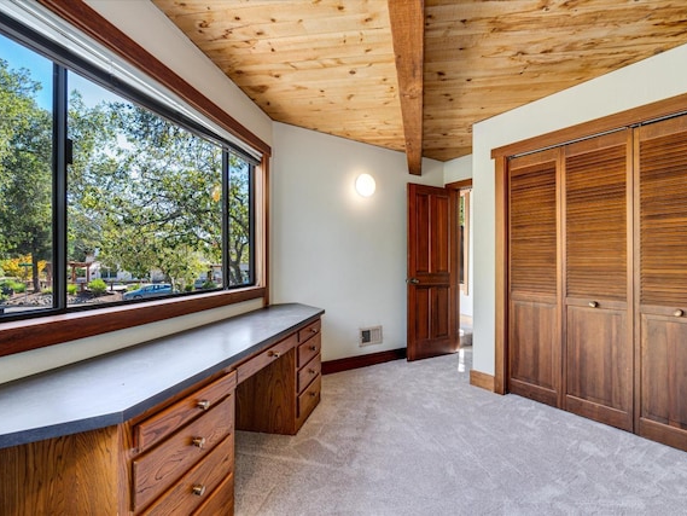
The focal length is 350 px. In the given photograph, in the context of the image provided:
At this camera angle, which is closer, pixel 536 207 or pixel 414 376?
pixel 536 207

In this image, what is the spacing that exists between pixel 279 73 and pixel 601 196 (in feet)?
8.00

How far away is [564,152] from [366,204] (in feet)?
6.36

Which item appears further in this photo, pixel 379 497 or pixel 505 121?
pixel 505 121

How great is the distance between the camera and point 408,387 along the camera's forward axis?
3126 mm

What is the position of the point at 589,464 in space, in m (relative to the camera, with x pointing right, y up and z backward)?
(1.41, -1.18, -1.92)

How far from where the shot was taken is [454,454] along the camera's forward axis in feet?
6.69

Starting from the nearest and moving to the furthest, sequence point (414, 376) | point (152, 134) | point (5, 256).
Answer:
point (5, 256)
point (152, 134)
point (414, 376)

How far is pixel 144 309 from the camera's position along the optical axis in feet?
5.70

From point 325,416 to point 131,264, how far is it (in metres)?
1.67

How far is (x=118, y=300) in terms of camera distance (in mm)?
1756

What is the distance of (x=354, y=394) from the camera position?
2.98 meters

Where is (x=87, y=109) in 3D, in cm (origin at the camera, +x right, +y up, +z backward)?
(-114, 67, -159)

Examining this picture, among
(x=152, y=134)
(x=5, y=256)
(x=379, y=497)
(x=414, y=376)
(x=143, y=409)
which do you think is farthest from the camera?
(x=414, y=376)

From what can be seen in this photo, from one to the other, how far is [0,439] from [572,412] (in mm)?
3127

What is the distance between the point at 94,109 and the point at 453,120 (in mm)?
2726

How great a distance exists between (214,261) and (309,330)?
86 cm

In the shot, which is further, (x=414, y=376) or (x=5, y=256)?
(x=414, y=376)

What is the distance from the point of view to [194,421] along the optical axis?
51.6 inches

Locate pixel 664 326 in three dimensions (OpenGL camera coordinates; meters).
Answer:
(2.02, -0.43, -2.09)

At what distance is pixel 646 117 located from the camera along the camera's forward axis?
7.04 feet

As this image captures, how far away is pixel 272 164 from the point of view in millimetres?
3290

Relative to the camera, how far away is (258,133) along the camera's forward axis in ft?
9.86
